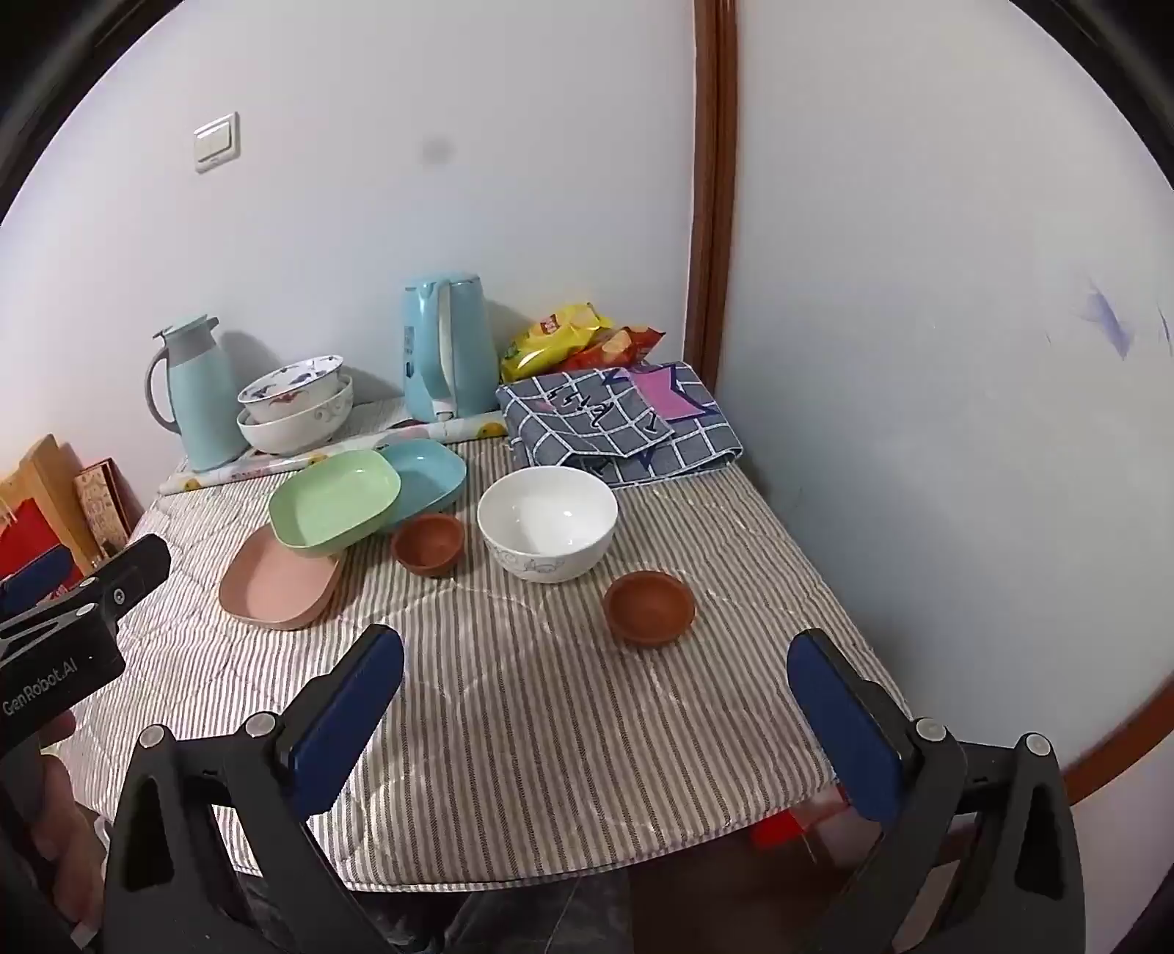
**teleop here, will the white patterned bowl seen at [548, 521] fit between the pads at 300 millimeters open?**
yes

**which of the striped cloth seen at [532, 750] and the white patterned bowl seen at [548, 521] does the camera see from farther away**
white patterned bowl

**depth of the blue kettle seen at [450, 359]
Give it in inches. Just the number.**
21.5

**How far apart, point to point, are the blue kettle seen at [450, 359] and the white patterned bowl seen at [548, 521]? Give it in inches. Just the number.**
10.9

